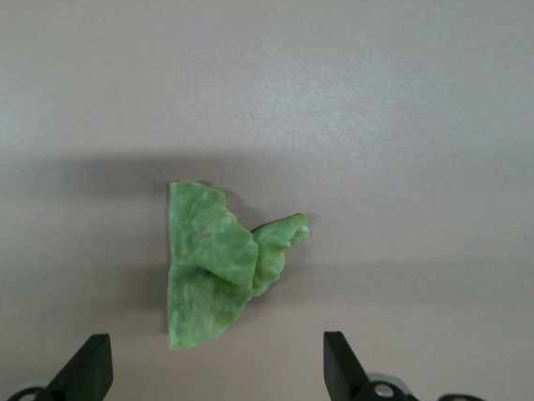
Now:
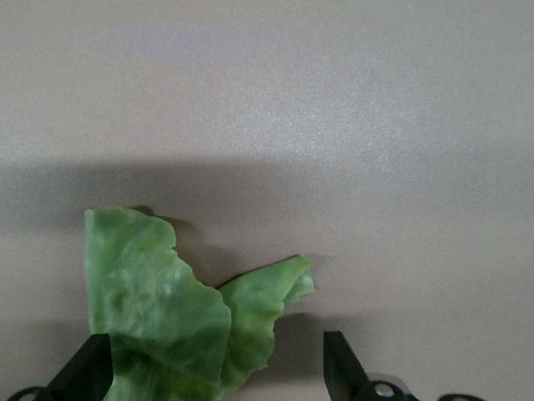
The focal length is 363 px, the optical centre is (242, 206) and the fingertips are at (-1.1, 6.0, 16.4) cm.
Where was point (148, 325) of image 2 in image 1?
[210, 251]
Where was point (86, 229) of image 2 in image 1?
[171, 194]
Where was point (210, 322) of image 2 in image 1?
[245, 251]
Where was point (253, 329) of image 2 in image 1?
[271, 256]
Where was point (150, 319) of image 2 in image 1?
[211, 247]
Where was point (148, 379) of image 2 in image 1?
[208, 285]
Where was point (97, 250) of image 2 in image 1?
[177, 207]
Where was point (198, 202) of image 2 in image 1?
[239, 178]
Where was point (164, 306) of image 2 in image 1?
[219, 240]
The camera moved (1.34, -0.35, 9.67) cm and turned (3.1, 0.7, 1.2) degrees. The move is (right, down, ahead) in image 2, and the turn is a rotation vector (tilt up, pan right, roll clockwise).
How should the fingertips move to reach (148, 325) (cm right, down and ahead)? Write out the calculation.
Same point in image 1: (210, 251)
Lens distortion: small
Without the rotation = (210, 251) rotated by (-3.1, -0.7, -1.2) degrees = (206, 272)
Parallax in x = 206 - 148 = 58 px
Pixels from centre = 206 - 242 = -36 px
Depth = (focal length * move right - pixels from centre * move ahead) / parallax = (363 * 1.34 - (-36) * 9.67) / 58 = (486.42 - (-348.12)) / 58 = 834.54 / 58 = 14.4 cm
Right of the camera = (x - centre x) * depth / focal length = (148 - 242) * 14.4 / 363 = -3.7 cm
Down from the camera = (y - centre y) * depth / focal length = (325 - 206) * 14.4 / 363 = 4.7 cm
Offset = (right, down, depth) - fingertips = (-3.7, 4.7, 14.4) - (-1.1, 6.0, 16.4) = (-2.6, -1.3, -2.0) cm
Between the fingers? maybe
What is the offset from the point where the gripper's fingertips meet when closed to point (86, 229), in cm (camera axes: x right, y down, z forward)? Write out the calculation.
Same point in image 1: (171, 194)
Lens distortion: small
Without the rotation = (171, 194) rotated by (-3.1, -0.7, -1.2) degrees = (166, 215)
Parallax in x = 166 - 86 = 80 px
Pixels from centre = 166 - 242 = -76 px
Depth = (focal length * move right - pixels from centre * move ahead) / parallax = (363 * 1.34 - (-76) * 9.67) / 80 = (486.42 - (-734.92)) / 80 = 1221.34 / 80 = 15.3 cm
Right of the camera = (x - centre x) * depth / focal length = (86 - 242) * 15.3 / 363 = -6.6 cm
Down from the camera = (y - centre y) * depth / focal length = (229 - 206) * 15.3 / 363 = 1.0 cm
Offset = (right, down, depth) - fingertips = (-6.6, 1.0, 15.3) - (-1.1, 6.0, 16.4) = (-5.5, -5.0, -1.1) cm
Between the fingers? no
